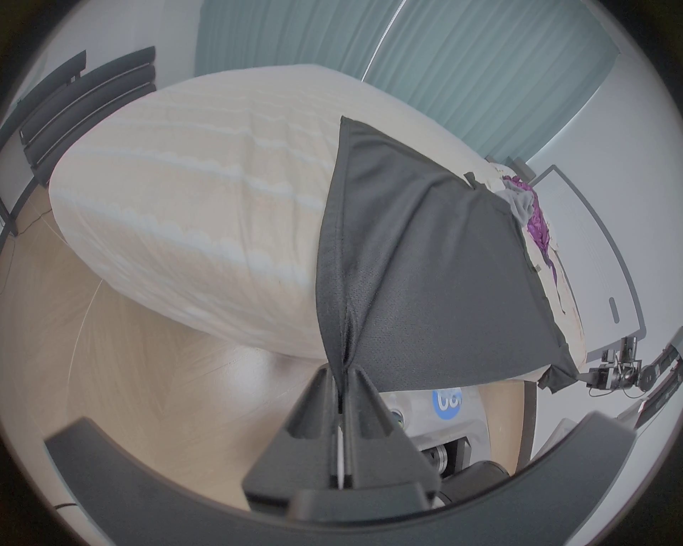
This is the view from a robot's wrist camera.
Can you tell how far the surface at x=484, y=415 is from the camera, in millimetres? 328 mm
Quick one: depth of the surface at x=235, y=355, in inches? 16.7 in
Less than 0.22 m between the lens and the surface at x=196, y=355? no
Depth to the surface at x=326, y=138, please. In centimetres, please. 23.9 cm
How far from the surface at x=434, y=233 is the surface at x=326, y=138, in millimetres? 206 mm
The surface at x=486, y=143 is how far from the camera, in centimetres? 121.3 cm
